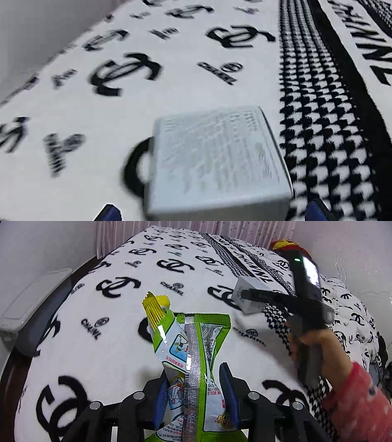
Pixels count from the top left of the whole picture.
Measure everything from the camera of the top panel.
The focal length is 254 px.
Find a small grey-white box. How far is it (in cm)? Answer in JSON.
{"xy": [218, 172], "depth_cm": 10.7}
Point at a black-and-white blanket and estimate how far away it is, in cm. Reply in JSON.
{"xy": [170, 50], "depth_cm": 36.0}
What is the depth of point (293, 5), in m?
0.499
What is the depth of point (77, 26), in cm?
157.1
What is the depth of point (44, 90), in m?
0.337
